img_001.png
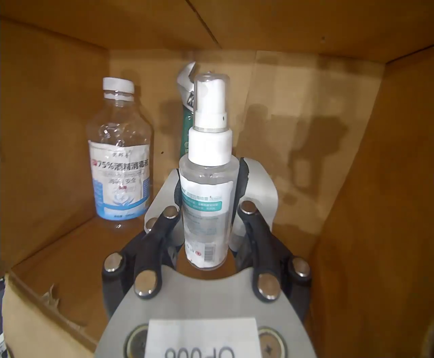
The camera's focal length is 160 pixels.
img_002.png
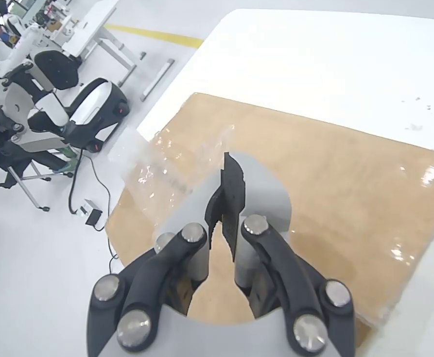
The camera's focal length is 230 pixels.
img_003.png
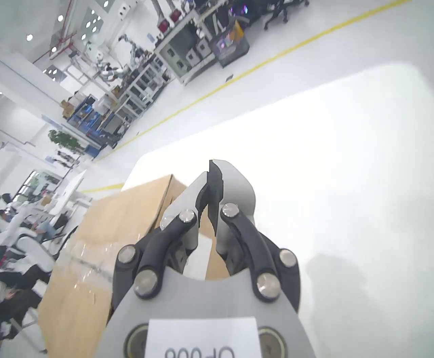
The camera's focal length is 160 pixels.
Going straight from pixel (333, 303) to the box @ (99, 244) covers 305 millimetres.
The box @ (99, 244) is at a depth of 223 millimetres.
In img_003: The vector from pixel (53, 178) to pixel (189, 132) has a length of 6114 millimetres.
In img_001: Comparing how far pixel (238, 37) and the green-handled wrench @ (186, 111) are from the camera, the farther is the green-handled wrench @ (186, 111).
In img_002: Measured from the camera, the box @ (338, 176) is 172 millimetres away.
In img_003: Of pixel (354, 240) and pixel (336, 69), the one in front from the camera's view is pixel (354, 240).
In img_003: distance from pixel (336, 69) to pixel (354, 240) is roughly 1562 millimetres
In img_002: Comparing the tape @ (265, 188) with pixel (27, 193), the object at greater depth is pixel (27, 193).
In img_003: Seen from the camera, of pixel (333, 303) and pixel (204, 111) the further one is pixel (204, 111).
